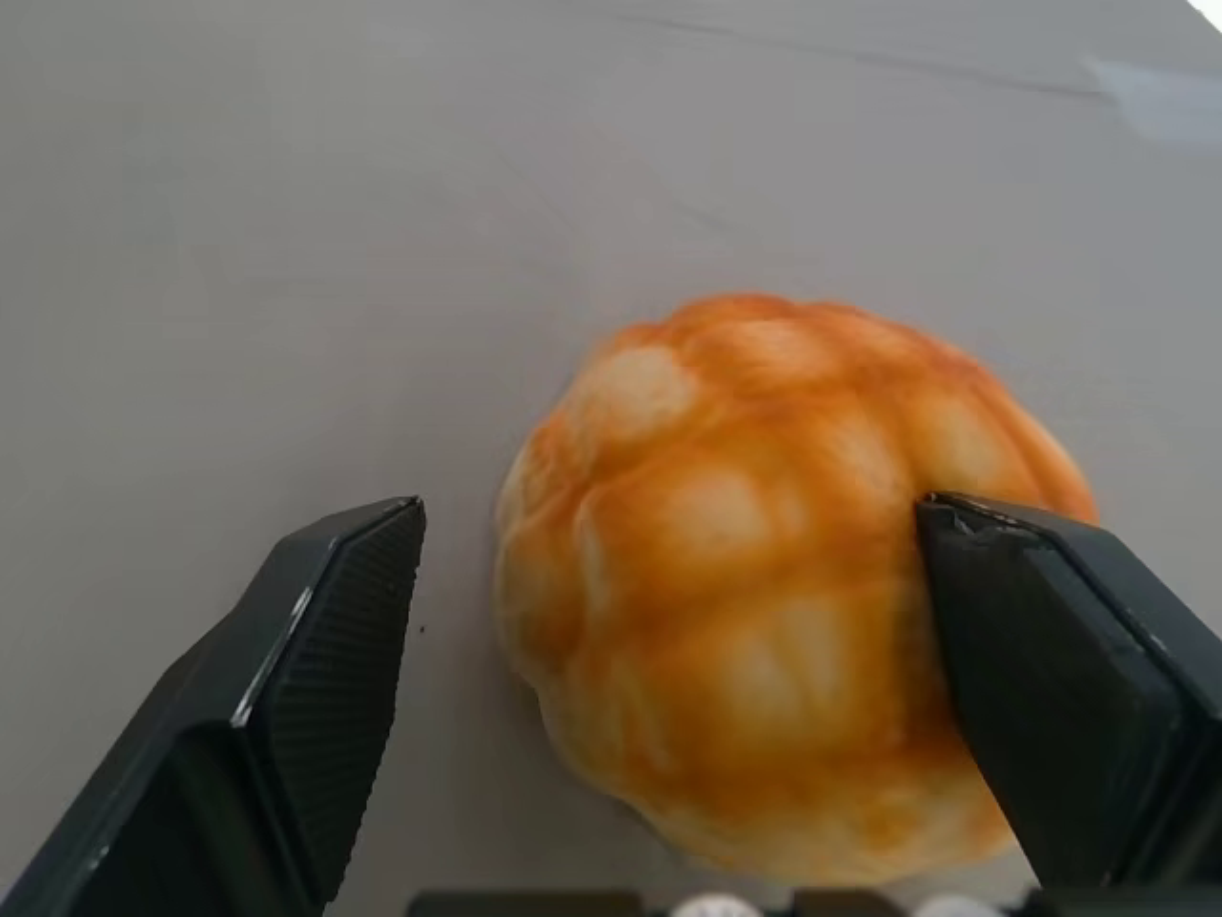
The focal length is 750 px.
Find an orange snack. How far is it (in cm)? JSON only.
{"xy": [783, 660], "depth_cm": 7.9}
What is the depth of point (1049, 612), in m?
0.067
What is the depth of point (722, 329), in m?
0.101
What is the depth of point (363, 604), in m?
0.078
